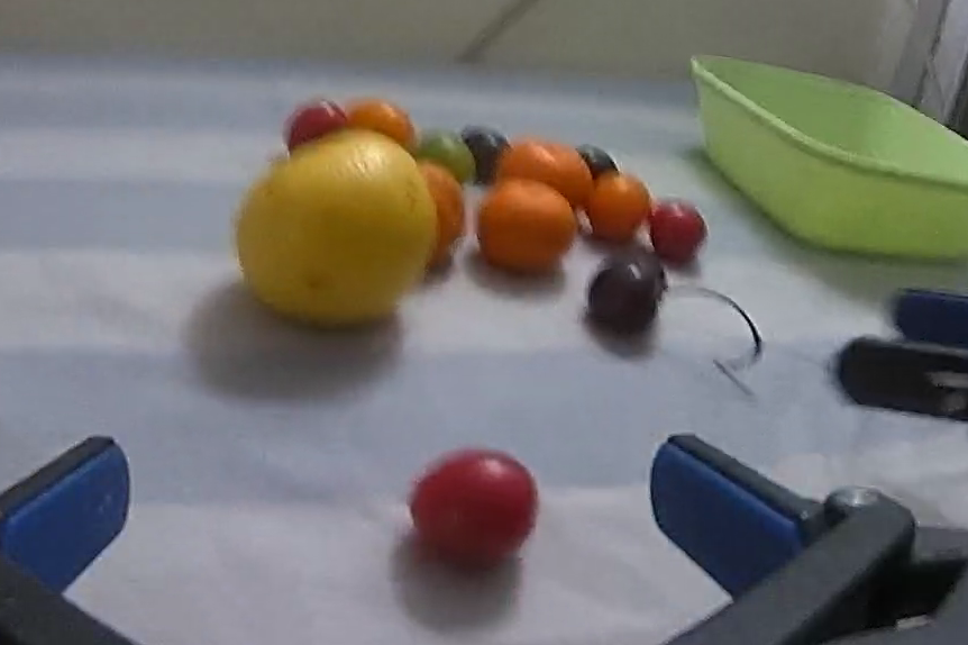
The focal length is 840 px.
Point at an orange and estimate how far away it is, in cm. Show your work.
Pixel: (527, 221)
Edges: (477, 213), (573, 241)
Size in pixels = √((573 − 477)² + (241 − 213)²) = 100 px
Real size ≈ 3.8 cm
Distance = focal length × real size / size in pixels = 840 × 3.8 / 100 = 31.9 cm
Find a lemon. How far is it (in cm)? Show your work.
Pixel: (339, 226)
Edges: (240, 265), (432, 201)
Size in pixels = √((432 − 240)² + (265 − 201)²) = 202 px
Real size ≈ 6.2 cm
Distance = focal length × real size / size in pixels = 840 × 6.2 / 202 = 25.8 cm
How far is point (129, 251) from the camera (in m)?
0.304
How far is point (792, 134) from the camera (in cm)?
35.3
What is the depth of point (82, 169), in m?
0.367
